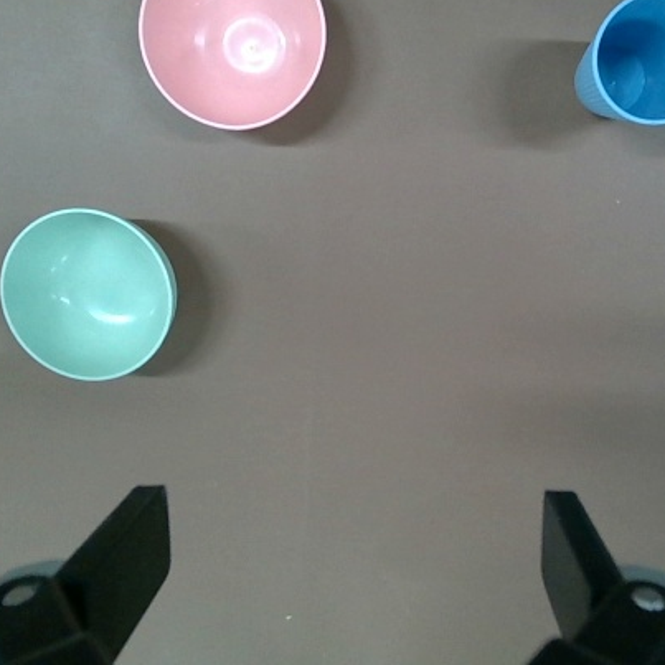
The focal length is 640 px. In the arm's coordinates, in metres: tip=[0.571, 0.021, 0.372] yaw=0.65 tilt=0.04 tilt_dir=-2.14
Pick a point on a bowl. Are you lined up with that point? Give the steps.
Bowl: pixel (231, 17)
Spot straight below the gripper: (402, 284)
Offset right in the image ≈ -0.130 m
Offset up in the image ≈ 0.213 m
Image right, in the arm's axes = (cos(yaw), sin(yaw)) = (cos(0.65), sin(0.65)) = (0.796, 0.605)
Image up, in the arm's axes = (-sin(yaw), cos(yaw)) = (-0.605, 0.796)
Move = offset right * image right + offset up * image up = -0.130 * (0.796, 0.605) + 0.213 * (-0.605, 0.796) = (-0.232, 0.091) m
Target = tip + move = (0.571, 0.021) + (-0.232, 0.091) = (0.339, 0.112) m
Length of the move = sqrt((-0.232)^2 + 0.091^2) = 0.249 m
Lined up (within 0.02 m)? 0.249 >= 0.02, so no
